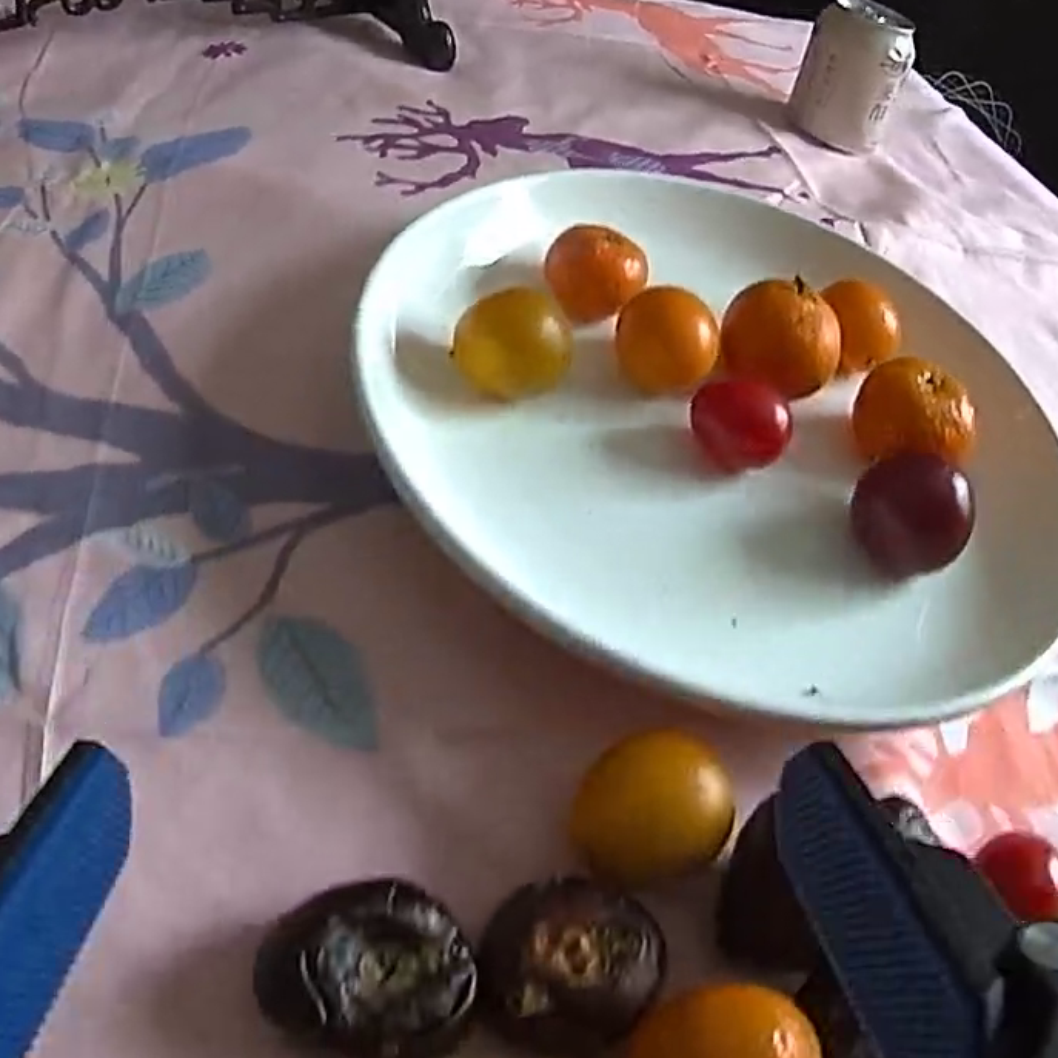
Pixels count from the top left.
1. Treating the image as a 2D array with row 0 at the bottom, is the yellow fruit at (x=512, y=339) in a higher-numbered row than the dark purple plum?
Yes
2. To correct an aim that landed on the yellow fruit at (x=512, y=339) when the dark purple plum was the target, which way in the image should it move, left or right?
Right
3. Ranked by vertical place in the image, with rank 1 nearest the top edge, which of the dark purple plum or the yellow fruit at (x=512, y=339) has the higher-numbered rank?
The dark purple plum
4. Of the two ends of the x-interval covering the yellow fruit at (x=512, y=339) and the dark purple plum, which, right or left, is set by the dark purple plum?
Right
